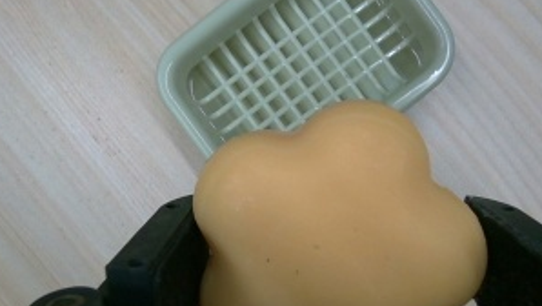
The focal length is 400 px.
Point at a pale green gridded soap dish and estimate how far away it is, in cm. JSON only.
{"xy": [311, 42], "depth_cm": 19.0}
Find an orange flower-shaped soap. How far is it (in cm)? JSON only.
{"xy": [346, 243], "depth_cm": 6.8}
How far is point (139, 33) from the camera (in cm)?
20.5
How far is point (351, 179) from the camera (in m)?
0.068
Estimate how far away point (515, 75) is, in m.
0.206
